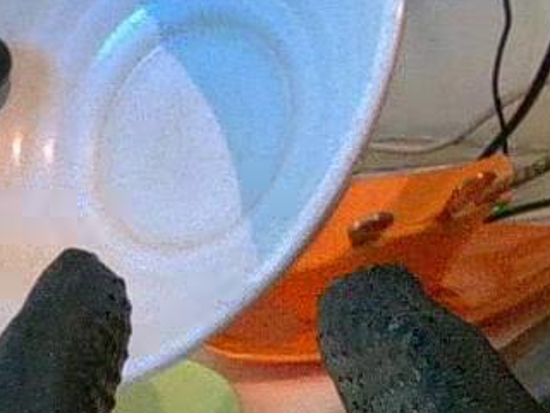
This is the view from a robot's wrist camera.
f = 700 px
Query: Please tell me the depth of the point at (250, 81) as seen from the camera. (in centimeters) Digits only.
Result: 20.3
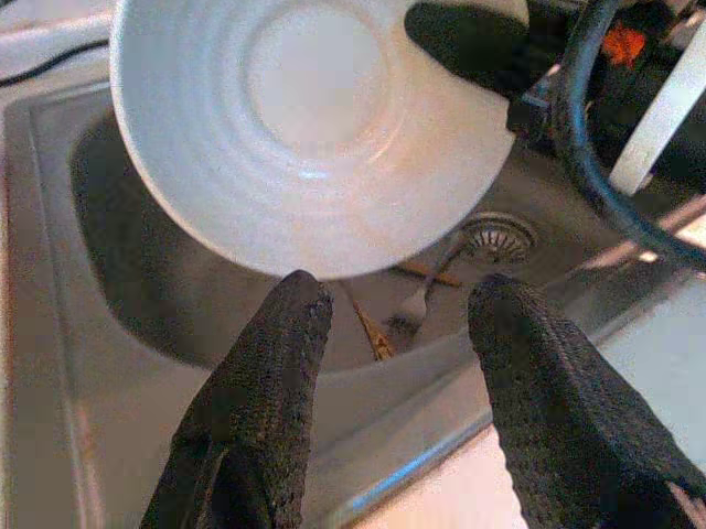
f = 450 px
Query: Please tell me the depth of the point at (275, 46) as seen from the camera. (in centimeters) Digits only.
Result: 20.1
